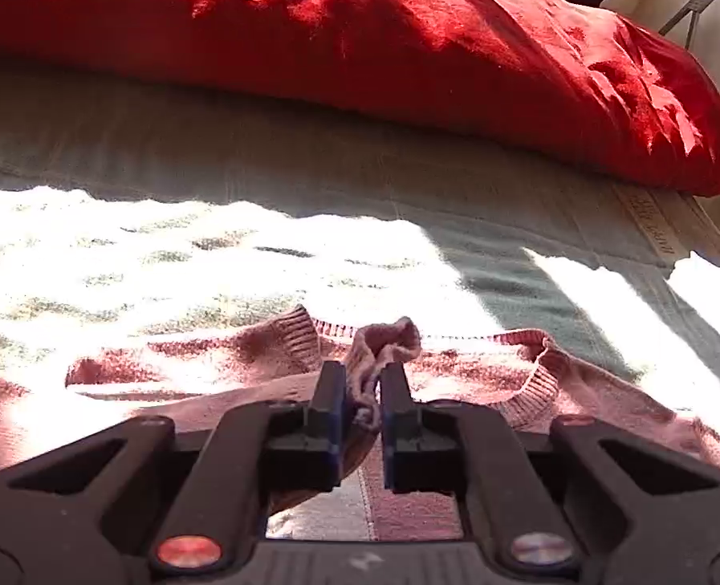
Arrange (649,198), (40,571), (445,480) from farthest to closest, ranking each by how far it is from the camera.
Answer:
(649,198)
(445,480)
(40,571)

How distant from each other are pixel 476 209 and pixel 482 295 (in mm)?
133

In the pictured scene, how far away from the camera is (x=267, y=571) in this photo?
0.058 m

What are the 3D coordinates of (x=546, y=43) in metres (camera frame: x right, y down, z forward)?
(0.255, -0.335, 0.737)

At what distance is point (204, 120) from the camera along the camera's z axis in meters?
0.549

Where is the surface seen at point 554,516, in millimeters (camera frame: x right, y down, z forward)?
(23, 28, 67)

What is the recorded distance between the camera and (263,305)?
16.46 inches

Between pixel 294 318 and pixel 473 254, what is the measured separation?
0.214 meters

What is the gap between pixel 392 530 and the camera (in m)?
0.316

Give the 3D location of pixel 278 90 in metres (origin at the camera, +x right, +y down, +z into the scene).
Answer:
(-0.083, -0.205, 0.583)

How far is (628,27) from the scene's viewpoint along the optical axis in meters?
0.911

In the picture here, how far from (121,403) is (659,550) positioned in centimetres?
31.2

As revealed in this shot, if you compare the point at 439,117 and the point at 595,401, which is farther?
the point at 439,117

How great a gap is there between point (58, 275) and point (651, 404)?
1.550 ft

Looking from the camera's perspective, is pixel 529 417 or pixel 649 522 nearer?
pixel 649 522

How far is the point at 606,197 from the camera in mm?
740

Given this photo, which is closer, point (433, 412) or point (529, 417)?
point (433, 412)

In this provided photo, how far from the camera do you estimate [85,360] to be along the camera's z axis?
1.060 ft

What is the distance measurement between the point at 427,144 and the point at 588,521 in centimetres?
61.4

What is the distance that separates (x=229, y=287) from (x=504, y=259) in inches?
10.47

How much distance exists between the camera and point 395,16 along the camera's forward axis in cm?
60.6

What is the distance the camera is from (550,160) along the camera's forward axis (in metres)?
0.745

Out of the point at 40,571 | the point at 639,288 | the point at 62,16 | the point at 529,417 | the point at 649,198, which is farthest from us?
the point at 649,198
